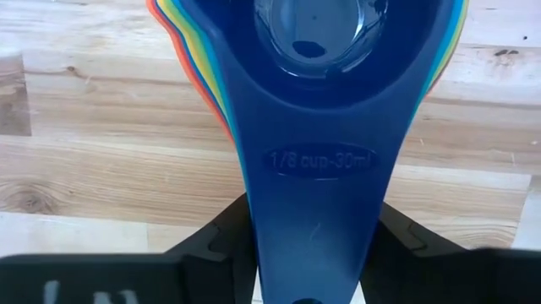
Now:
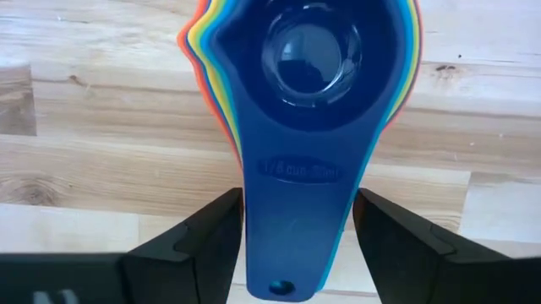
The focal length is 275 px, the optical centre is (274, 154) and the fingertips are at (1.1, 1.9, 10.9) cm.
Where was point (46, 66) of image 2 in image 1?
[40, 56]
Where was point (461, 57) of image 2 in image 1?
[527, 38]
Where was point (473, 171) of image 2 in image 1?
[534, 175]
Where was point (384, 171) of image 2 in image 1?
[426, 174]
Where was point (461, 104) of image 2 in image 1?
[524, 95]
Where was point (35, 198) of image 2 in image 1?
[33, 205]
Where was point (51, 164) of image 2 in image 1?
[49, 167]
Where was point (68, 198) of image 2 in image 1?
[68, 206]
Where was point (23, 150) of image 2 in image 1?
[17, 152]
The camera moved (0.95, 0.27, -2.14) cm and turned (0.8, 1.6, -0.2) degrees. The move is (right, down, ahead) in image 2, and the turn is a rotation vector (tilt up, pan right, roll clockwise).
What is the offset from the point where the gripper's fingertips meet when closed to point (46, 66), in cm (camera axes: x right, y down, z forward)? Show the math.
In image 1: (40, 56)
Lens distortion: small
Corrected for the turn = (40, 56) rotated by (-0.8, -1.6, 0.2) degrees = (28, 57)
Parallax in x = 28 - 46 = -18 px
Pixels from centre = 28 - 274 = -246 px
Depth = (focal length · move right - pixels from centre · move ahead) / parallax = (275 · 0.95 - (-246) · (-2.14)) / (-18) = (261.25 - 526.44) / (-18) = -265.19 / (-18) = 14.7 cm
Right of the camera ≈ -12.4 cm
Down from the camera ≈ -4.8 cm
From the fingertips = (right, down, depth) - fingertips = (-12.4, -4.8, 14.7) - (1.1, 1.9, 10.9) = (-13.5, -6.7, 3.8) cm
Is that point where the fingertips would close? no
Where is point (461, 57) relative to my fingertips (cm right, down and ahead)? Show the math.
In image 1: (527, 38)
Lens distortion: small
Corrected for the turn = (527, 38) rotated by (-0.8, -1.6, 0.2) degrees = (512, 46)
Parallax in x = 512 - 461 = 51 px
Pixels from centre = 512 - 274 = 238 px
Depth = (focal length · move right - pixels from centre · move ahead) / parallax = (275 · 0.95 - 238 · (-2.14)) / 51 = (261.25 - (-509.32)) / 51 = 770.57 / 51 = 15.1 cm
Right of the camera ≈ 10.4 cm
Down from the camera ≈ -5.4 cm
From the fingertips = (right, down, depth) - fingertips = (10.4, -5.4, 15.1) - (1.1, 1.9, 10.9) = (9.3, -7.3, 4.2) cm
Is that point where the fingertips would close? no
